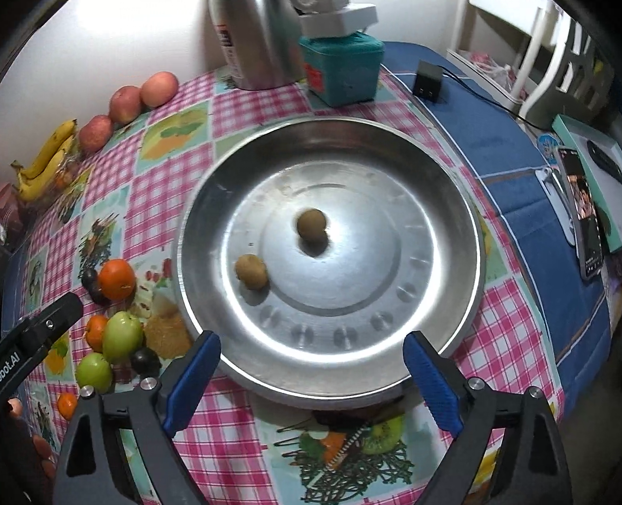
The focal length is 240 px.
What is the depth value of the point at (441, 410)?

Approx. 62 millimetres

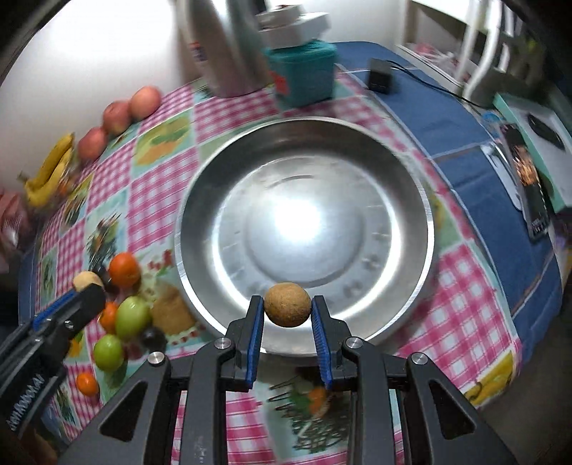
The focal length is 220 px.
What is the depth value of the point at (464, 157)?

Approx. 202 millimetres

